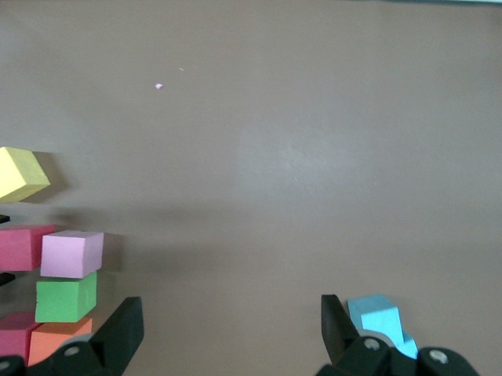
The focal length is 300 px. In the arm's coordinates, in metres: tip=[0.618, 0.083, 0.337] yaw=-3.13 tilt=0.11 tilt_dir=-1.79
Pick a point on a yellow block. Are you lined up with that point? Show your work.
Yellow block: pixel (23, 178)
Spot straight below the gripper: (239, 223)
Error right in the image ≈ -0.311 m
Error up in the image ≈ 0.077 m
Image right, in the arm's axes = (cos(yaw), sin(yaw)) = (cos(-3.13), sin(-3.13)) = (-1.000, -0.012)
Image up, in the arm's axes = (-sin(yaw), cos(yaw)) = (0.012, -1.000)
Move = error right × image right + error up × image up = -0.311 × (-1.000, -0.012) + 0.077 × (0.012, -1.000) = (0.312, -0.073) m
Target = tip + move = (0.618, 0.083) + (0.312, -0.073) = (0.930, 0.010) m
Length of the move = √(0.312² + (-0.073)²) = 0.320 m
Lined up (within 0.02 m)? 0.320 ≥ 0.02, so no
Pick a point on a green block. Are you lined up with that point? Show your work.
Green block: pixel (65, 299)
Spot straight below the gripper: (239, 223)
Error right in the image ≈ -0.252 m
Error up in the image ≈ -0.100 m
Image right, in the arm's axes = (cos(yaw), sin(yaw)) = (cos(-3.13), sin(-3.13)) = (-1.000, -0.012)
Image up, in the arm's axes = (-sin(yaw), cos(yaw)) = (0.012, -1.000)
Move = error right × image right + error up × image up = -0.252 × (-1.000, -0.012) + (-0.100) × (0.012, -1.000) = (0.251, 0.103) m
Target = tip + move = (0.618, 0.083) + (0.251, 0.103) = (0.869, 0.186) m
Length of the move = √(0.251² + 0.103²) = 0.271 m
Lined up (within 0.02 m)? 0.271 ≥ 0.02, so no
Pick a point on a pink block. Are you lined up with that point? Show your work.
Pink block: pixel (72, 254)
Spot straight below the gripper: (239, 223)
Error right in the image ≈ -0.239 m
Error up in the image ≈ -0.033 m
Image right, in the arm's axes = (cos(yaw), sin(yaw)) = (cos(-3.13), sin(-3.13)) = (-1.000, -0.012)
Image up, in the arm's axes = (-sin(yaw), cos(yaw)) = (0.012, -1.000)
Move = error right × image right + error up × image up = -0.239 × (-1.000, -0.012) + (-0.033) × (0.012, -1.000) = (0.239, 0.036) m
Target = tip + move = (0.618, 0.083) + (0.239, 0.036) = (0.857, 0.119) m
Length of the move = √(0.239² + 0.036²) = 0.242 m
Lined up (within 0.02 m)? 0.242 ≥ 0.02, so no
